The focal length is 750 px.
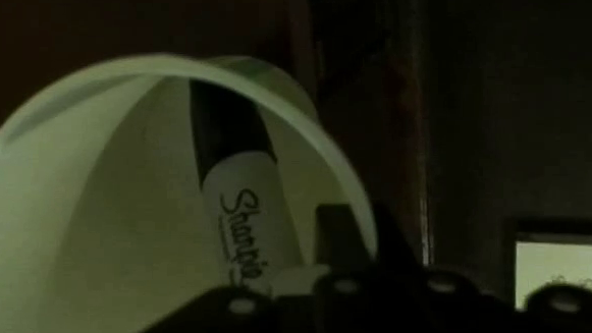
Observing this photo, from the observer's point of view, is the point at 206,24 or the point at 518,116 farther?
the point at 518,116

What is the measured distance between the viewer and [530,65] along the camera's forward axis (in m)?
0.502

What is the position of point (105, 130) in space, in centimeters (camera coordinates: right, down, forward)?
(-5.4, -1.0, 20.7)

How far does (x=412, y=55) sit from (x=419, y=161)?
2.98 inches

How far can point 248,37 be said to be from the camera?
287mm

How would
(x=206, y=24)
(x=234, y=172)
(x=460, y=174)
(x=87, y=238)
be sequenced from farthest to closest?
(x=460, y=174)
(x=206, y=24)
(x=87, y=238)
(x=234, y=172)

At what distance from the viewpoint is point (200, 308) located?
0.119 metres

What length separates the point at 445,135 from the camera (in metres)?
0.530

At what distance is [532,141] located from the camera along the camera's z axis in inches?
20.35

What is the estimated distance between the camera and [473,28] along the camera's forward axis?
1.650 feet

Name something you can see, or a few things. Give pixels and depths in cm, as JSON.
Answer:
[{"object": "marker", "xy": [248, 204], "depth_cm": 17.5}]

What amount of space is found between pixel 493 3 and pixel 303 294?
402mm

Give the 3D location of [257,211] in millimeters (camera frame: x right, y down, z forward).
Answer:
(-9, 10, 174)

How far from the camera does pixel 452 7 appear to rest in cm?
50.2

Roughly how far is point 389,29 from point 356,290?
0.405 m

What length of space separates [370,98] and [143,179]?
0.276 metres

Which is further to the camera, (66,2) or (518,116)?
(518,116)

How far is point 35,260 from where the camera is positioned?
0.189 m
